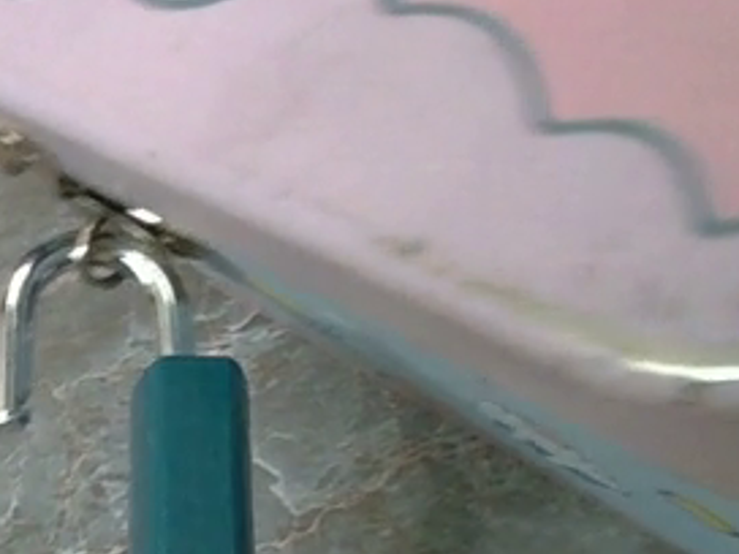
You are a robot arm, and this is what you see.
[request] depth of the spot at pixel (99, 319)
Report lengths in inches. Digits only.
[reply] 7.0
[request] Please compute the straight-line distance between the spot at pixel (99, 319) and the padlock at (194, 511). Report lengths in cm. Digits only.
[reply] 9.7
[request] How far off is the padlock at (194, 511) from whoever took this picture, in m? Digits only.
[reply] 0.087
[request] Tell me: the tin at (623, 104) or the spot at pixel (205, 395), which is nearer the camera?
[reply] tin at (623, 104)
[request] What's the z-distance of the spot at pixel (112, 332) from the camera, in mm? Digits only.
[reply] 174
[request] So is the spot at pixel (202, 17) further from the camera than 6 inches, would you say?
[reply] no
